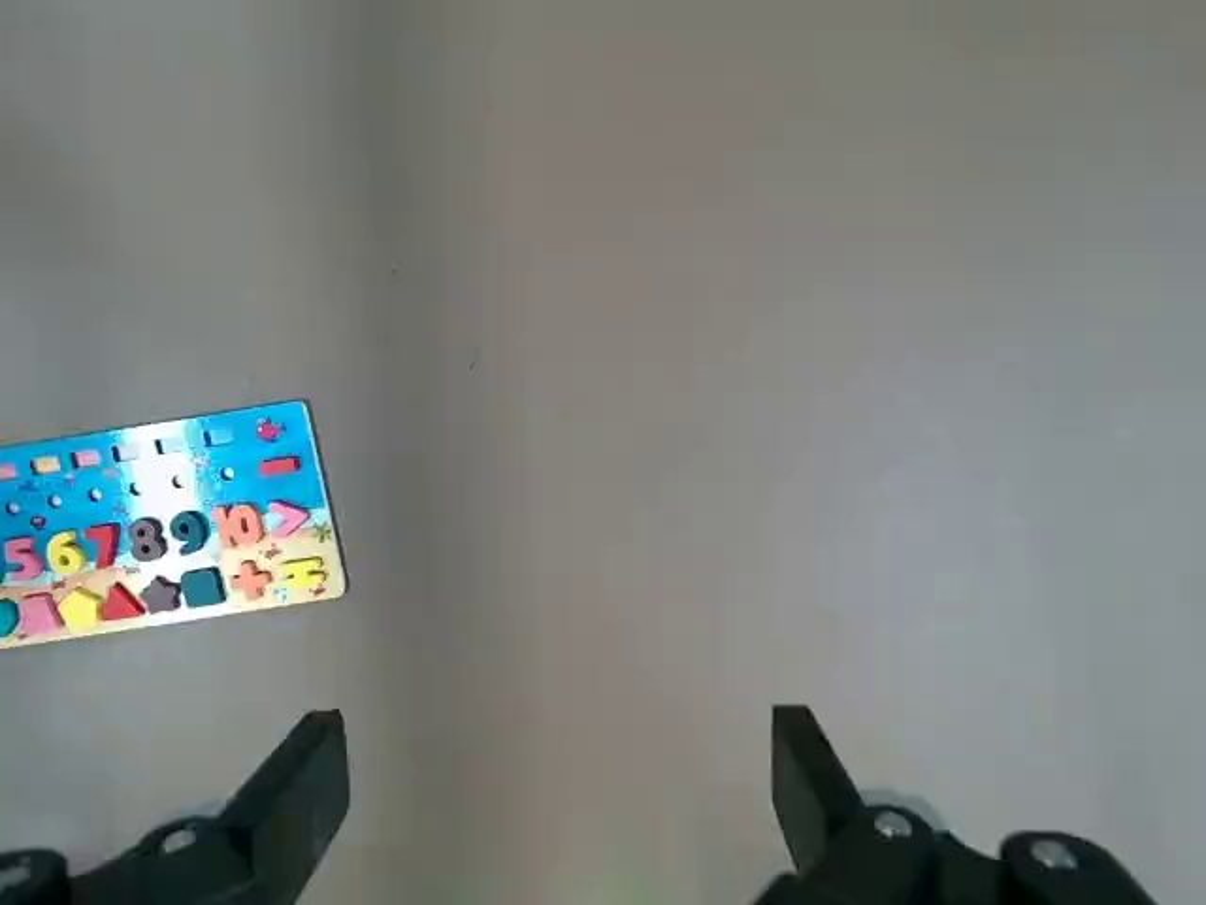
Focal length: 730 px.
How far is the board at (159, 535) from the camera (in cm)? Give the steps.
Actual size: about 18.0 cm
Edge pixels: (142, 424), (174, 623)
Size in pixels = sqrt((174 - 142)^2 + (623 - 424)^2) = 202 px
Depth = focal length * actual size / size in pixels = 730 * 18.0 / 202 = 65.0 cm
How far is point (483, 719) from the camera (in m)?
0.670
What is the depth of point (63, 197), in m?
0.606
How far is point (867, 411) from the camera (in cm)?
63.5
